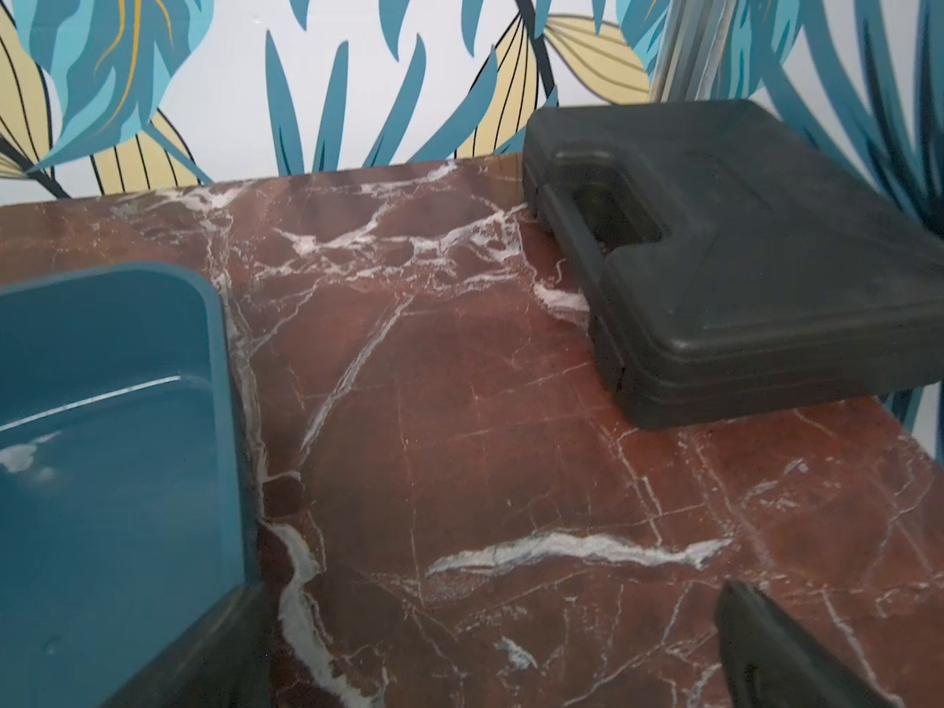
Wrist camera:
<question>How much left-right adjustment before the fingers are lined up with the black hard case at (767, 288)?</question>
<answer>12.5 centimeters to the right</answer>
<question>Question for the scene: gripper goes 6.3 centimeters ahead in its facing direction — is the black hard case still beyond it?</question>
<answer>Yes</answer>
